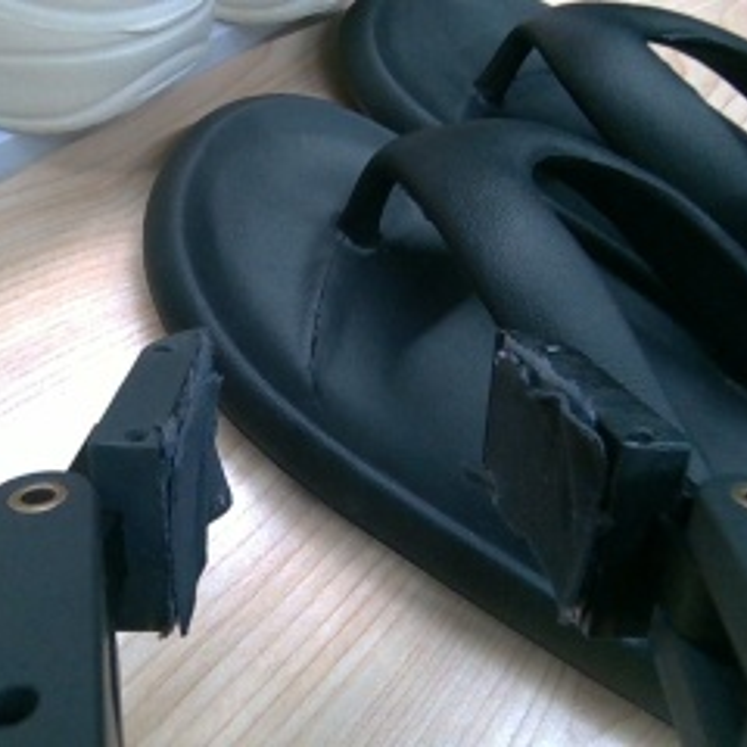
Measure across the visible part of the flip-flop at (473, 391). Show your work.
True size ≈ 11.2 cm
Opposite edges: (377, 537), (624, 167)
Size in the image = √((624 - 377)² + (537 - 167)²) = 445 px
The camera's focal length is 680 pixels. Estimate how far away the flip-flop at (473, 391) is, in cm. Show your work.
Distance = focal length · true size / size in the image = 680 · 11.2 / 445 = 17.1 cm
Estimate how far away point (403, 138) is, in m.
0.169
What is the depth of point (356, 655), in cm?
15.9
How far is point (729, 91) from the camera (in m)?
0.311
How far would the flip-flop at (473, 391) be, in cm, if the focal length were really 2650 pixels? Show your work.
Distance = focal length · true size / size in the image = 2650 · 11.2 / 445 = 66.7 cm
